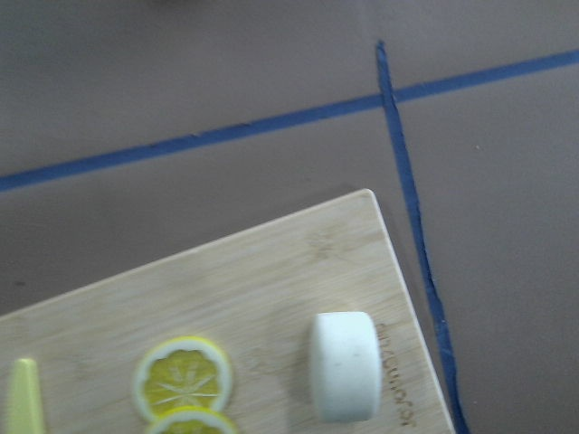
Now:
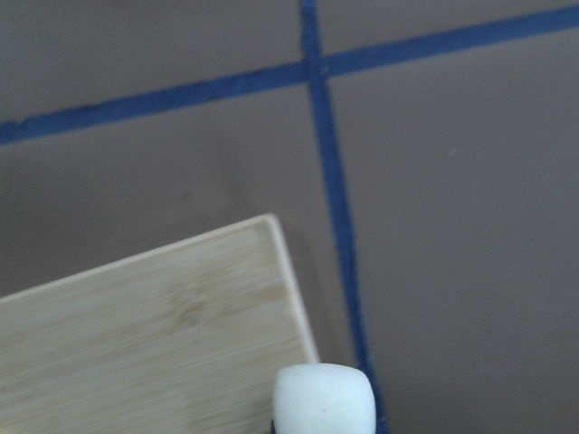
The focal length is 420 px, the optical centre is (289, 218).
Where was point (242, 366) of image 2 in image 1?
[357, 284]
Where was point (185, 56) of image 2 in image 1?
[305, 91]
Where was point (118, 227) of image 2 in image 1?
[267, 201]
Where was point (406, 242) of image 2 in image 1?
[451, 205]
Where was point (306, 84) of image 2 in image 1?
[381, 108]
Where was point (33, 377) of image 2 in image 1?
[224, 297]
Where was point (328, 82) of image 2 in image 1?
[397, 106]
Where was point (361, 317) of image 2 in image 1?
[426, 255]
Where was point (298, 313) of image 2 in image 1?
[390, 250]
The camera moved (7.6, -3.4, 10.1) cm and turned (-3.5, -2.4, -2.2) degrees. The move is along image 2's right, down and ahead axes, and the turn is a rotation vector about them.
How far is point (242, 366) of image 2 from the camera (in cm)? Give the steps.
Match in image 1: (357, 284)
Lens distortion: small
Corrected for the turn = (357, 284) rotated by (3.5, 2.4, 2.2) degrees = (372, 261)
Shift in x = 372 - 242 = 130 px
Pixels from centre = 372 - 289 = 83 px
Depth = (focal length * move right - pixels from centre * move ahead) / shift = (420 * 7.6 - 83 * 10.1) / 130 = (3192 - 838.3) / 130 = 2353.7 / 130 = 18.1 cm
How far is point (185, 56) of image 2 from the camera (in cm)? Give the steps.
Match in image 1: (305, 91)
Lens distortion: small
Corrected for the turn = (305, 91) rotated by (3.5, 2.4, 2.2) degrees = (329, 63)
Shift in x = 329 - 185 = 144 px
Pixels from centre = 329 - 289 = 40 px
Depth = (focal length * move right - pixels from centre * move ahead) / shift = (420 * 7.6 - 40 * 10.1) / 144 = (3192 - 404) / 144 = 2788 / 144 = 19.4 cm
